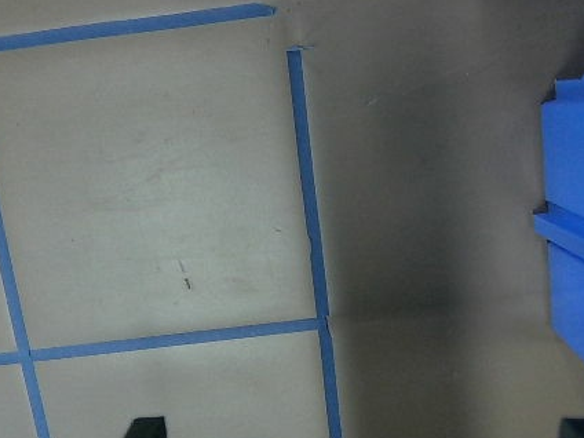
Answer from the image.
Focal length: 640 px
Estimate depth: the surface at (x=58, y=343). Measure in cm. 50.9 cm
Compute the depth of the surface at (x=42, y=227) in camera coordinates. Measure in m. 0.491 m
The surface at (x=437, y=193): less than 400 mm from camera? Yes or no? no
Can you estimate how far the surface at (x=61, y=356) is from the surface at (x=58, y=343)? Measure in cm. 1.1 cm
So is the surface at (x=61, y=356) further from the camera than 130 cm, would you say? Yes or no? no
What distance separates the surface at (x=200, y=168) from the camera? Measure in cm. 47.9 cm
